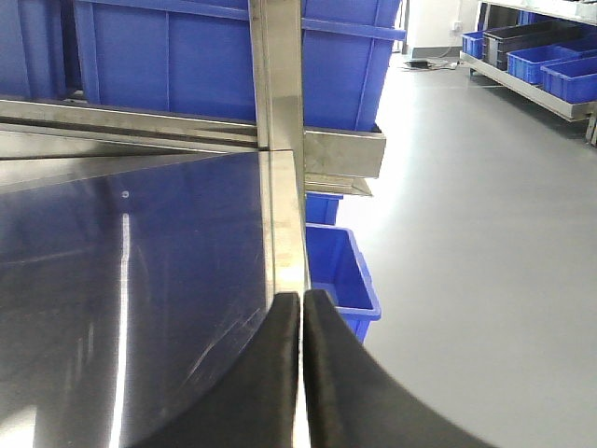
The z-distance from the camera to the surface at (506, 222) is 2.02 m.
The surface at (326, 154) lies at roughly 0.72 m from the camera.
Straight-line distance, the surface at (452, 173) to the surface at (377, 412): 2.56 m.
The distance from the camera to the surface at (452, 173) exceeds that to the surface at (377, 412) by 2.41 m.
